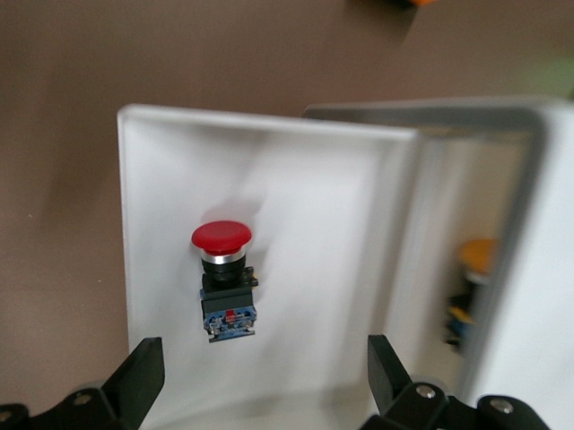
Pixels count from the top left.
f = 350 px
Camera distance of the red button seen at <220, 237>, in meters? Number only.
0.210
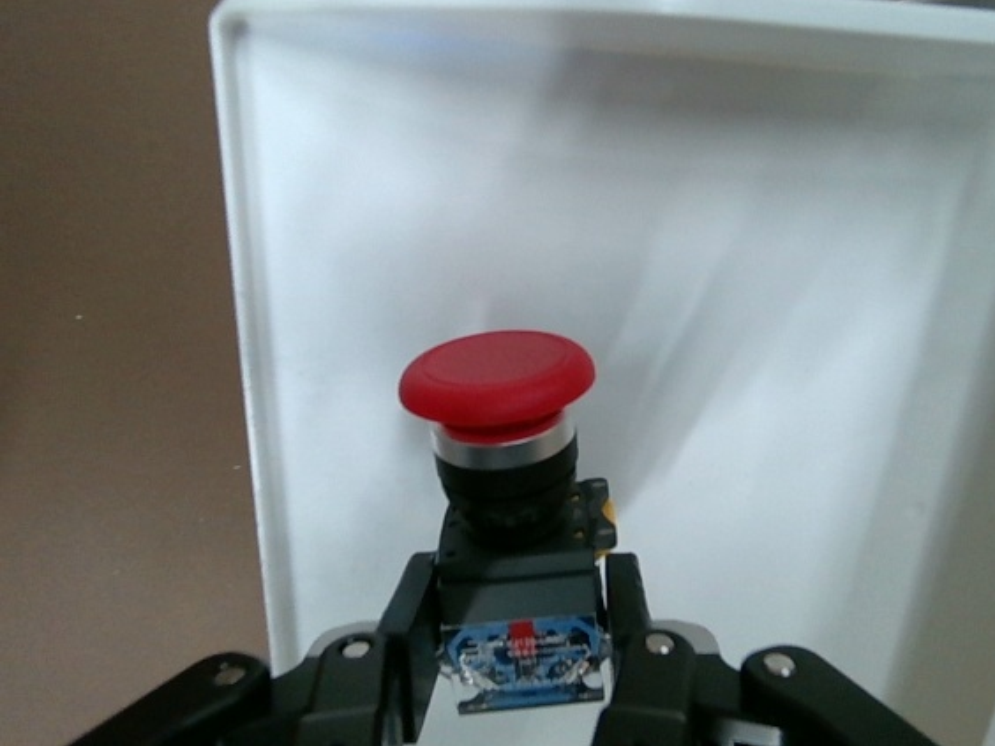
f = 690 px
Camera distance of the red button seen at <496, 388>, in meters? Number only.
0.127
